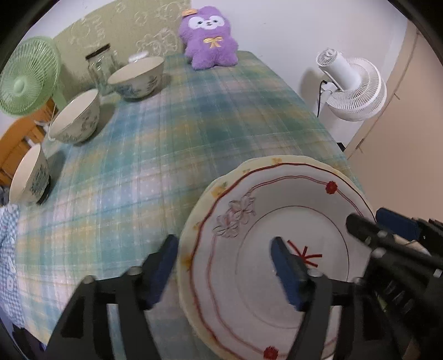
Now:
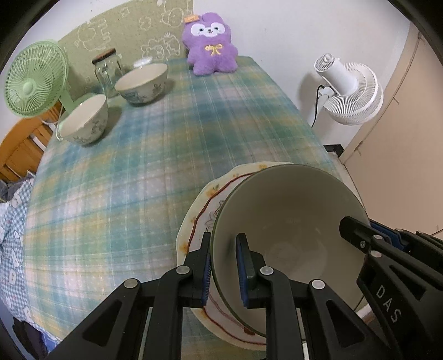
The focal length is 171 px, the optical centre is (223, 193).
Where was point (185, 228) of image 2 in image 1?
[187, 235]
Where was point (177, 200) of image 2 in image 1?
[175, 203]
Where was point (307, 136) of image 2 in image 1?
[317, 129]
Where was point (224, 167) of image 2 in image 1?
[229, 163]
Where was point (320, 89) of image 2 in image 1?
[323, 84]
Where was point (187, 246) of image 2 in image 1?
[191, 258]
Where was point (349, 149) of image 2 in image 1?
[350, 148]
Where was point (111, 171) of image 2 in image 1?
[102, 170]
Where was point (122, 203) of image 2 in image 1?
[113, 206]
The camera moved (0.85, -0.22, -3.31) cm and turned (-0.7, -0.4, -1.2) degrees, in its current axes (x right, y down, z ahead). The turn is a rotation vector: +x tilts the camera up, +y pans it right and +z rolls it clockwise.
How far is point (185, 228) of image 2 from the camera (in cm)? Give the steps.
In image 1: (187, 235)
Lens distortion: small
Corrected for the turn = (187, 235) rotated by (0.7, 0.4, 1.2) degrees = (188, 232)
Shift in y = 232 - 228 = 4 px, too small to triangulate
Depth ~ 16.2 cm
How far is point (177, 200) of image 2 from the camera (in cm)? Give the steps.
In image 1: (175, 203)
Lens distortion: small
Corrected for the turn = (175, 203) rotated by (0.7, 0.4, 1.2) degrees = (176, 200)
Shift in x = 176 - 177 = -1 px, too small to triangulate
Depth ~ 22.0 cm
